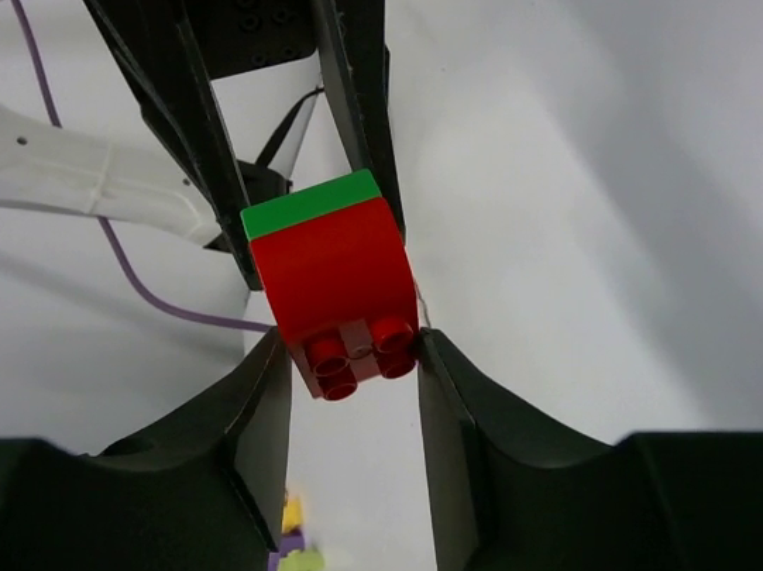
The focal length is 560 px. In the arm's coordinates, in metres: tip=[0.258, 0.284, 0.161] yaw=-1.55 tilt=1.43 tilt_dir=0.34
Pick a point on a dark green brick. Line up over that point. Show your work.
Dark green brick: at (277, 215)
Going straight down, the gripper lands at: (760, 374)
Gap right in the image: about 0.023 m (measured in the arm's xy plane; from this camera angle, the point appears left of the landing spot)
Gap up in the image: about 0.022 m
Image right, in the arm's axes = (cos(yaw), sin(yaw)) = (cos(-1.55), sin(-1.55)) = (0.021, -1.000)
Image up, in the arm's axes = (-sin(yaw), cos(yaw)) = (1.000, 0.021)
Move = gap right * image right + gap up * image up = 0.023 * (0.021, -1.000) + 0.022 * (1.000, 0.021) = (0.022, -0.023) m
Goal = tip + move = (0.258, 0.284) + (0.022, -0.023) = (0.280, 0.261) m
Length of the move = sqrt(0.022^2 + (-0.023)^2) = 0.032 m
Lined up before the move (within 0.02 m)? 0.032 >= 0.02, so no
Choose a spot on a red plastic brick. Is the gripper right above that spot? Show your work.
Red plastic brick: at (336, 275)
Going straight down, the gripper lands at: (760, 374)
Gap right in the image: about 0.030 m (measured in the arm's xy plane; from this camera angle, the point appears left of the landing spot)
Gap up in the image: about 0.006 m
Image right, in the arm's axes = (cos(yaw), sin(yaw)) = (cos(-1.55), sin(-1.55)) = (0.021, -1.000)
Image up, in the arm's axes = (-sin(yaw), cos(yaw)) = (1.000, 0.021)
Move = gap right * image right + gap up * image up = 0.030 * (0.021, -1.000) + 0.006 * (1.000, 0.021) = (0.007, -0.030) m
Goal = tip + move = (0.258, 0.284) + (0.007, -0.030) = (0.265, 0.254) m
Length of the move = sqrt(0.007^2 + (-0.030)^2) = 0.031 m
Lined up (within 0.02 m)? 0.031 >= 0.02, so no
